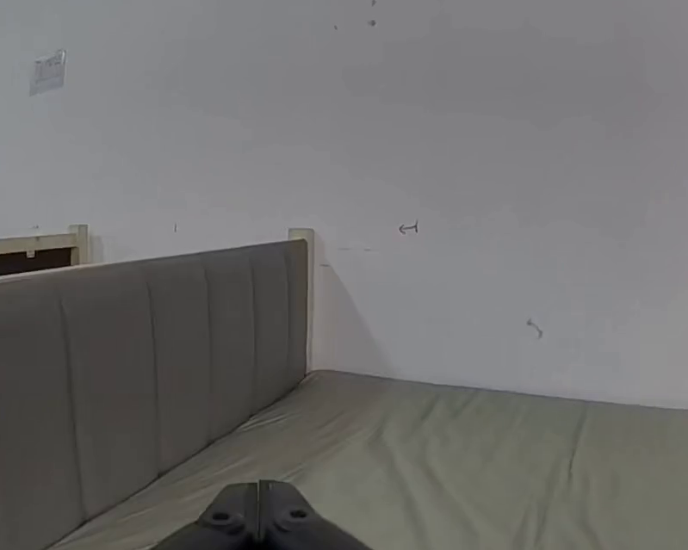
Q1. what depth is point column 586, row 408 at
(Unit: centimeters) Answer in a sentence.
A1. In this image, the depth of point column 586, row 408 is roughly 106.8 centimeters.

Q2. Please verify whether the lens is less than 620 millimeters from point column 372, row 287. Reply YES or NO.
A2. NO

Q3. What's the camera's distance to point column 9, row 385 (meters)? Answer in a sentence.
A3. Point column 9, row 385 sits 0.450 meters from the camera.

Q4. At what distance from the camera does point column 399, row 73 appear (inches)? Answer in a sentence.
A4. Point column 399, row 73 appears at a camera distance of 46.9 inches.

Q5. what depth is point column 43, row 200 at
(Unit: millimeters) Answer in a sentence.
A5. Relative to the camera, point column 43, row 200 sits at a depth of 1654 millimeters.

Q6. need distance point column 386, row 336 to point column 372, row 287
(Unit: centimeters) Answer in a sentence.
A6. The distance from point column 386, row 336 to point column 372, row 287 is 13.4 centimeters.

